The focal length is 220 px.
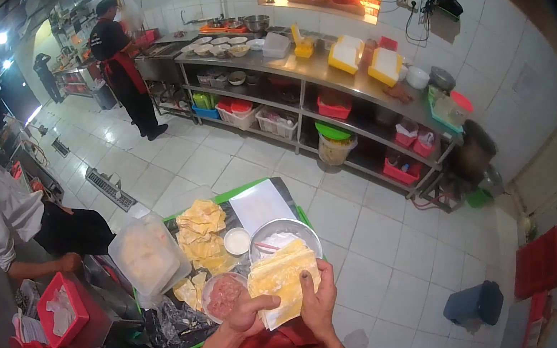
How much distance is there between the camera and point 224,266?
686 millimetres

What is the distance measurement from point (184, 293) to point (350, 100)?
1495 millimetres

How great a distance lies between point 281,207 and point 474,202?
203.0 cm

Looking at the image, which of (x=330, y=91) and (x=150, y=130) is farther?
(x=150, y=130)

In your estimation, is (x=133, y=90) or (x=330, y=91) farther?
(x=133, y=90)

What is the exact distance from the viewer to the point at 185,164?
6.737 feet

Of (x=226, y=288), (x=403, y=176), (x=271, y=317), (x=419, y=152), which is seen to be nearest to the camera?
(x=271, y=317)

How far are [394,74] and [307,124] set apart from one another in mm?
798

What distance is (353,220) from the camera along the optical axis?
168.6 centimetres

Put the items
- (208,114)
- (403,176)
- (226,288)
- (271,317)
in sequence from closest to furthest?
1. (271,317)
2. (226,288)
3. (403,176)
4. (208,114)

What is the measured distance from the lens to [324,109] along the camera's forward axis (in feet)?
4.952

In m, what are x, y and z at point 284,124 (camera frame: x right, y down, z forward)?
(0.055, -0.414, 1.819)

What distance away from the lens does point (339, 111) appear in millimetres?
1505

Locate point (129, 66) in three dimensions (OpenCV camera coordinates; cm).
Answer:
(-137.6, -108.1, 155.7)

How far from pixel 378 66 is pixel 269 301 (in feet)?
5.171

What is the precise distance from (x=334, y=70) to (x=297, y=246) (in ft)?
4.604

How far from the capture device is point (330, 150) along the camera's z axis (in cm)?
160.5

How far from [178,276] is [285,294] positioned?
0.443 m

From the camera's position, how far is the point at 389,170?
1.622m

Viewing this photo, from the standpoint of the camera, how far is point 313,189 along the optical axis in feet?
6.067

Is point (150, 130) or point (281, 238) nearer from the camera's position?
point (281, 238)

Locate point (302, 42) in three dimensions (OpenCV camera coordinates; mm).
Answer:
(192, -1005, 1452)

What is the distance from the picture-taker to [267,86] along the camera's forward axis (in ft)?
5.606
